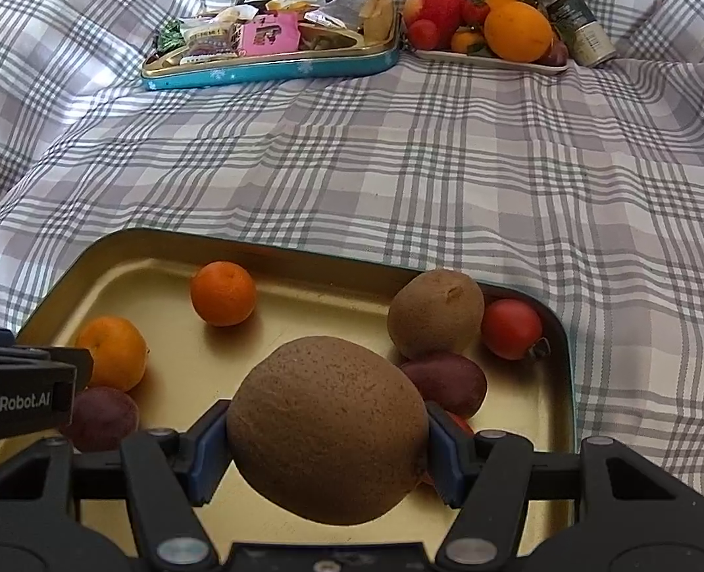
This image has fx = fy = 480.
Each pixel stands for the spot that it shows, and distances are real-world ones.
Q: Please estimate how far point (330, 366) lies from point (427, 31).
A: Estimated: 46.5 centimeters.
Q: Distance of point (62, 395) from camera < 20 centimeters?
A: yep
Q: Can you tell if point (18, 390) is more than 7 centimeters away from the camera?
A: yep
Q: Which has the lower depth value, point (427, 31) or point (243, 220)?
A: Pretty sure it's point (243, 220).
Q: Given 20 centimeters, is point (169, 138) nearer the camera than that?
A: nope
